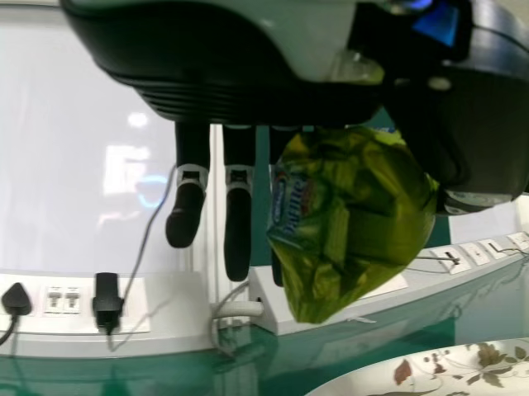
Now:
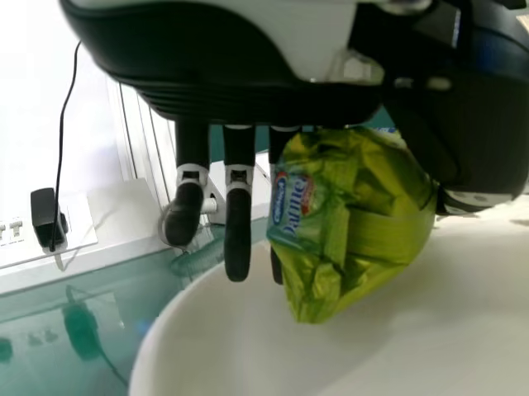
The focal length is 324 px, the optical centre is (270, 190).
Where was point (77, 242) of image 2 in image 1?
[130, 328]
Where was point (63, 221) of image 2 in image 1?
[120, 306]
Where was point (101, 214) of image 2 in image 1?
[156, 303]
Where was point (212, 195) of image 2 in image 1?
[258, 299]
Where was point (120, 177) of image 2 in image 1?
[176, 268]
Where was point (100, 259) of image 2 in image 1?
[149, 347]
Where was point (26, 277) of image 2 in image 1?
[76, 349]
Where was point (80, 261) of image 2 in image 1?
[130, 346]
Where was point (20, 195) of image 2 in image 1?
[77, 263]
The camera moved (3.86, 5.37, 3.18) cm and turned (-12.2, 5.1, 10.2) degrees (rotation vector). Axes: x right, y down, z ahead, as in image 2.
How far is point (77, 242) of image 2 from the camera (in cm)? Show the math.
Match in image 1: (130, 328)
Lens distortion: too large to triangulate
Estimated depth ≈ 28.1 cm
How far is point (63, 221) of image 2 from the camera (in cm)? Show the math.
Match in image 1: (120, 306)
Lens distortion: too large to triangulate
Estimated depth ≈ 27.9 cm
